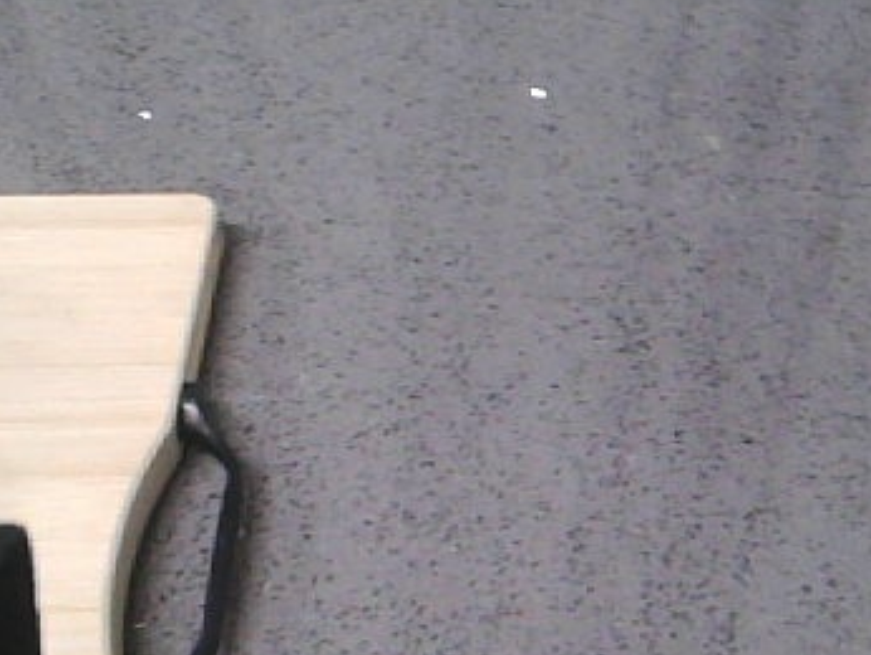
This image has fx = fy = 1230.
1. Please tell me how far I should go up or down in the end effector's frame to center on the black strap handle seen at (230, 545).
Shift 4.4 inches down.
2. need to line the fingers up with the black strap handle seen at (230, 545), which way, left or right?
That's left.
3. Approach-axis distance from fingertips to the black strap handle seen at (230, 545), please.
Approx. 7.2 inches.
